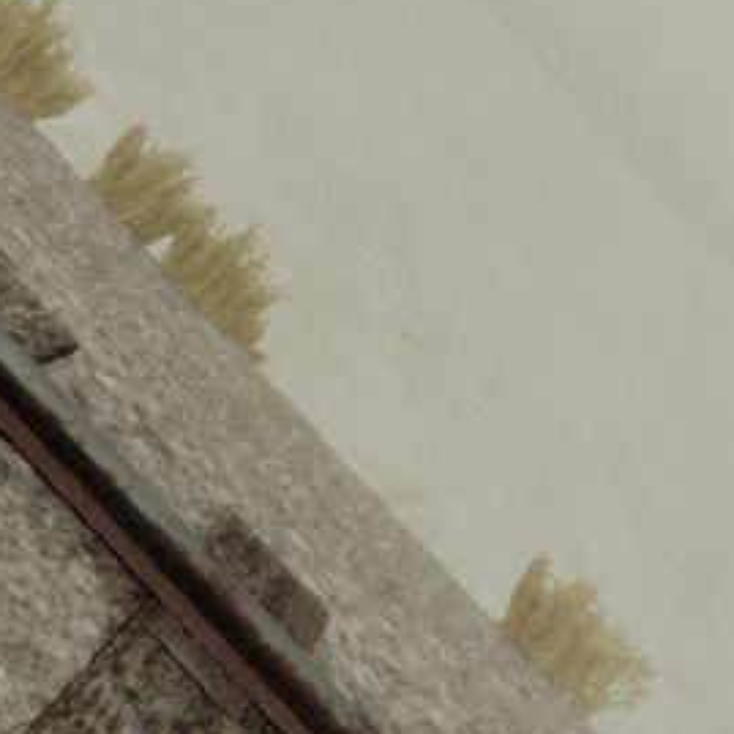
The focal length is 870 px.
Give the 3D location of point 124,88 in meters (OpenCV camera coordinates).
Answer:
(-2.19, -2.60, 8.10)

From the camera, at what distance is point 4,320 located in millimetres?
3318

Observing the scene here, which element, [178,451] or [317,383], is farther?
[317,383]

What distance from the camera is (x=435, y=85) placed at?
17.0 metres

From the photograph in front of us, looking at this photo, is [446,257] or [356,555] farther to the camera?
[446,257]

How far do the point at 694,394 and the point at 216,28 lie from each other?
401 inches

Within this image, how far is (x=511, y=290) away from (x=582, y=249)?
5054 millimetres

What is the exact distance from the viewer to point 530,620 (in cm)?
482

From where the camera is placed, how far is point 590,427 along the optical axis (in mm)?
10835

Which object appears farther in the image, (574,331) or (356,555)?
(574,331)

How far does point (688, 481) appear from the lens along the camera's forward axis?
12.1 meters

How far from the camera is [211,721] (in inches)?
113

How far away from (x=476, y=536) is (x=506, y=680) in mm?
2995

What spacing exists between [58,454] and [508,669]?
2.50m

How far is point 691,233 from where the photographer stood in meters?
28.5

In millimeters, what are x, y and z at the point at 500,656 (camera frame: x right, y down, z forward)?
(689, 1399, 4445)

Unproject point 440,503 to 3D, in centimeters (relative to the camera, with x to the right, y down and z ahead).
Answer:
(65, 108, 728)

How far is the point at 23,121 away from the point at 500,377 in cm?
634

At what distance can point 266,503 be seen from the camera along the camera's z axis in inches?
149

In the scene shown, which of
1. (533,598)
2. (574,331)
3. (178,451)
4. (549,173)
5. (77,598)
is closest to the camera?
(77,598)

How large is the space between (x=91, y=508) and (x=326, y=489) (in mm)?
1492

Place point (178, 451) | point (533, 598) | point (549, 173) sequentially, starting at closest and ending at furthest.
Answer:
point (178, 451)
point (533, 598)
point (549, 173)

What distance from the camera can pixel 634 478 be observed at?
10723 mm
